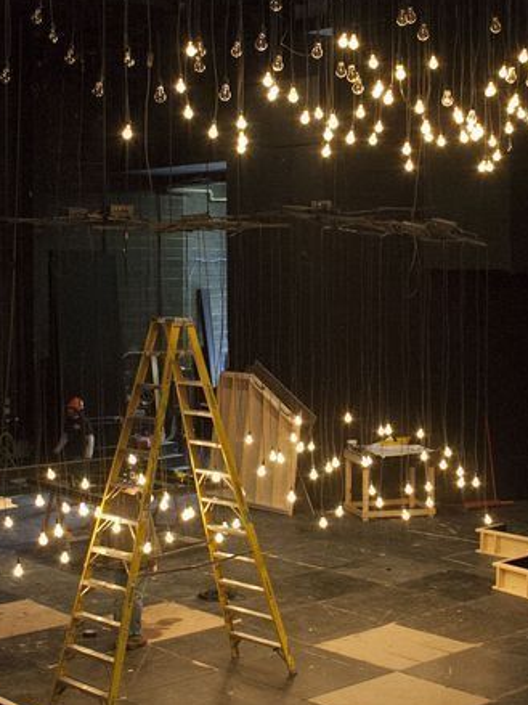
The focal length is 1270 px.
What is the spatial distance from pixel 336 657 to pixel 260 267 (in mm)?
8148

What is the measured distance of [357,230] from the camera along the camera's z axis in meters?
13.5

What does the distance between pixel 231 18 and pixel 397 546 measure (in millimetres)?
7994

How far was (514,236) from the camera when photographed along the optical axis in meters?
15.3

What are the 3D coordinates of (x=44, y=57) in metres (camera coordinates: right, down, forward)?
(-3.31, -4.45, 19.16)

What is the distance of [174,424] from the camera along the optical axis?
1941 cm

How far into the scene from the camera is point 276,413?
1552 cm

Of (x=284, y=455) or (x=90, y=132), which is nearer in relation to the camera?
(x=284, y=455)

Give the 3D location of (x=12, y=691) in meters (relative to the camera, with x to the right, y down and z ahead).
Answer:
(-1.78, 2.40, 9.09)

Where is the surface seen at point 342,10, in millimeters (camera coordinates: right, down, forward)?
(884, -3842, 14164)

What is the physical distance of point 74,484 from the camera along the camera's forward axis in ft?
53.9

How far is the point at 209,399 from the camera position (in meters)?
8.99

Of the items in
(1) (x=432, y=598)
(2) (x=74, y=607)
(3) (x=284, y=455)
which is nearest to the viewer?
(2) (x=74, y=607)

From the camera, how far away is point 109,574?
12.5m

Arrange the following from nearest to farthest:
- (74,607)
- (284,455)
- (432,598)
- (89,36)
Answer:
1. (74,607)
2. (432,598)
3. (284,455)
4. (89,36)

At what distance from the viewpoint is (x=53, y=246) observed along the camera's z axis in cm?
1976

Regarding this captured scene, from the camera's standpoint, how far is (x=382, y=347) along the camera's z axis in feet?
52.7

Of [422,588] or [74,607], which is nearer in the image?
[74,607]

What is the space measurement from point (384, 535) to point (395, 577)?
1793 millimetres

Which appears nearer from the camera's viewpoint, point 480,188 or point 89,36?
point 480,188

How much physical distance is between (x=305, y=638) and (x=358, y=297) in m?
6.59

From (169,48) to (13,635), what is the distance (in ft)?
34.0

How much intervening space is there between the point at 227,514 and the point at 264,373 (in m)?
1.89
